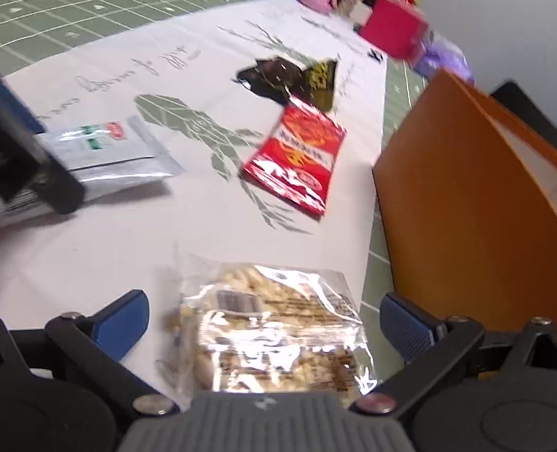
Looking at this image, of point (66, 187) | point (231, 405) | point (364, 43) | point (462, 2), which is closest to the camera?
point (231, 405)

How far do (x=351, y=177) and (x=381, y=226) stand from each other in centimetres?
5.4

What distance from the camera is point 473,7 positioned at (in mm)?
893

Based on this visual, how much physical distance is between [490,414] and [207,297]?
102mm

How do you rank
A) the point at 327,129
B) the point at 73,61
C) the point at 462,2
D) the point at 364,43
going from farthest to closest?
1. the point at 462,2
2. the point at 364,43
3. the point at 327,129
4. the point at 73,61

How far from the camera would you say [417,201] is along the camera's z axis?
0.247 metres

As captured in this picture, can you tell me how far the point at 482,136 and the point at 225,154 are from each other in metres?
0.169

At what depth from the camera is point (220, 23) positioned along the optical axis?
46.1 cm

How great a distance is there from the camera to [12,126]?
88 millimetres

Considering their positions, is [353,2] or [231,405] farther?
[353,2]

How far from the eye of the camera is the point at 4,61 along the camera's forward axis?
0.728ft

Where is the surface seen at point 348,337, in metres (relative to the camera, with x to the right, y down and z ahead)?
(0.027, 0.043, 0.139)

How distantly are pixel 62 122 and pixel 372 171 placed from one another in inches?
10.15

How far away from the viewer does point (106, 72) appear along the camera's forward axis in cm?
26.8

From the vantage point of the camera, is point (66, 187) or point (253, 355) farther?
point (66, 187)

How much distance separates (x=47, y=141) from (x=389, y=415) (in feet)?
0.664

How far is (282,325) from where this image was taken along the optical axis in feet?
0.441

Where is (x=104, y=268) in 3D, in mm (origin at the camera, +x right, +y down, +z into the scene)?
(-79, 20, 160)

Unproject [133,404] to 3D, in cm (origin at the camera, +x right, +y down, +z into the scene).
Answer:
(-2.4, 3.1, 5.6)

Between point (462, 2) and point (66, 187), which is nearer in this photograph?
point (66, 187)

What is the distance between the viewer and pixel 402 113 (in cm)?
51.3

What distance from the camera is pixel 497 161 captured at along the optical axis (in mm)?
179

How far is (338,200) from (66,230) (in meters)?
0.189
